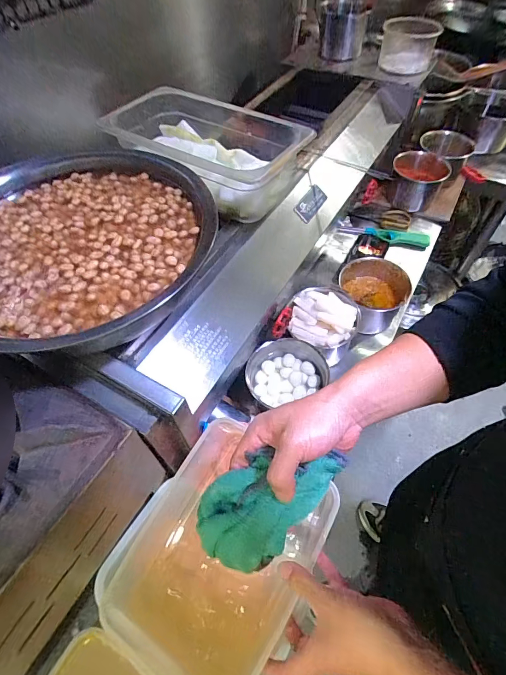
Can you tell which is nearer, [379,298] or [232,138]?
[232,138]

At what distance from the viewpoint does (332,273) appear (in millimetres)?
858

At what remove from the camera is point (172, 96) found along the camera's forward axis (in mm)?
621

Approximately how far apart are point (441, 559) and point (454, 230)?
130.8 centimetres

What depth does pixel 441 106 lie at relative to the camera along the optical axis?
1.07 m

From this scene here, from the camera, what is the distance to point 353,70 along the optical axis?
94.4 centimetres

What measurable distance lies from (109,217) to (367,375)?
0.38 meters

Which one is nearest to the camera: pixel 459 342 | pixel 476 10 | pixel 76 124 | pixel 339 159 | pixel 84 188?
pixel 459 342

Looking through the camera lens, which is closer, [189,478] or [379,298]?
[189,478]

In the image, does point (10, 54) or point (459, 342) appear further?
point (10, 54)

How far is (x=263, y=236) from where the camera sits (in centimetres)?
60.6

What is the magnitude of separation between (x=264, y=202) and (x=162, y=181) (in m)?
0.15

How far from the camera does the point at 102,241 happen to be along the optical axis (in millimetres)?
447

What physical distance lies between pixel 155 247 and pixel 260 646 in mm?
487

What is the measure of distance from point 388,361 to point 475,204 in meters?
1.30

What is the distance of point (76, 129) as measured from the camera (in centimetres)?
75.6

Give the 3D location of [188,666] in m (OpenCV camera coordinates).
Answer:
(-0.073, 0.374, 0.411)

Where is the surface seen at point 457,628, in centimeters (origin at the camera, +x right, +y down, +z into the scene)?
(20.7, 29.5, 36.6)

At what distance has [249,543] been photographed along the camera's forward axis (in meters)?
0.34

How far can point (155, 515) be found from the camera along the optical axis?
20.39 inches

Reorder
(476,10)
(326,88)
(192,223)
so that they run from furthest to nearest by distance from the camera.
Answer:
1. (476,10)
2. (326,88)
3. (192,223)

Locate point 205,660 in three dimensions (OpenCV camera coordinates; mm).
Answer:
(-55, 371, 415)

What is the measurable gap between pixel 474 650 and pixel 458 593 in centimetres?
5.6
